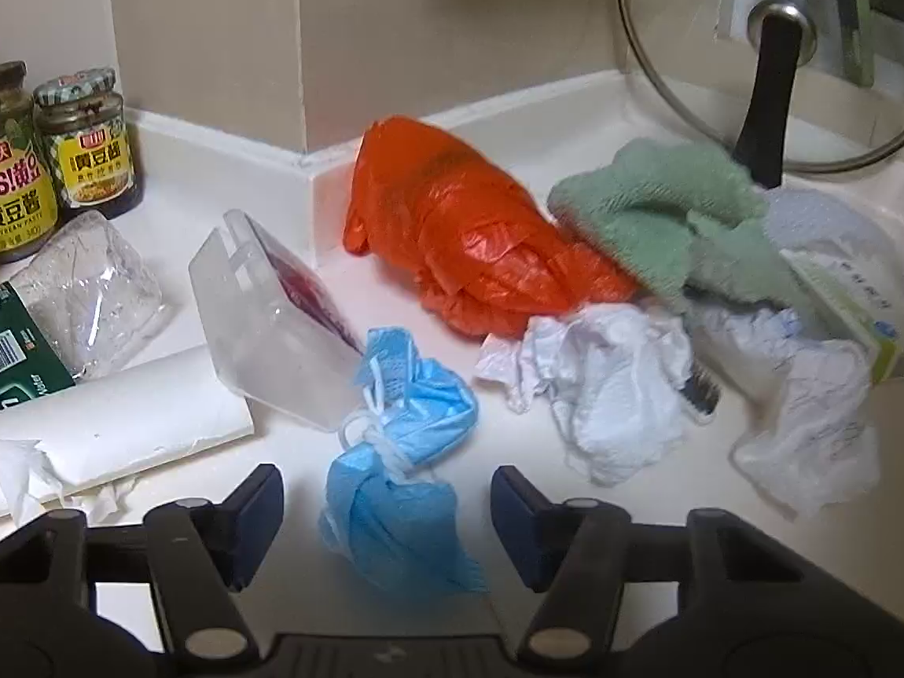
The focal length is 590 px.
(1) To grasp the orange plastic bag, what opening width is needed? Measure in m. (Use "n/a" if it's out of view.)
Solution: The orange plastic bag: about 0.067 m.
(2) Find a crushed bottle and give the pixel. (Use "n/a" if it's out of view.)
Solution: (35, 324)
(3) distance camera the crumpled blue mask
Measure in m. (Use "n/a" if it's out of view.)
Solution: Depth: 0.169 m.
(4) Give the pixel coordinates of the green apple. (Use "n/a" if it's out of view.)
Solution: n/a
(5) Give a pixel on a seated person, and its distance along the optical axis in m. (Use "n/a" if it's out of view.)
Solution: n/a
